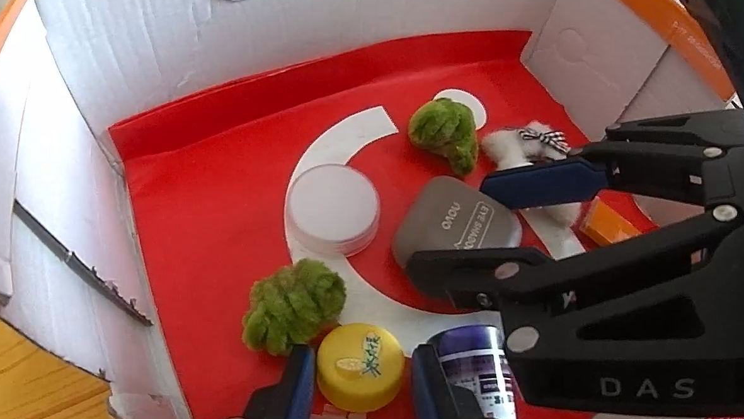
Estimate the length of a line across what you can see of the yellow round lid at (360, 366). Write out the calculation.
Actual size: about 3.0 cm
Edge pixels: (360, 323), (360, 412)
Apparent size = 412 - 323 = 89 px
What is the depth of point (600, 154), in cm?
12.7
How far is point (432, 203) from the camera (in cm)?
15.0
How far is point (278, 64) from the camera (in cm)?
16.3
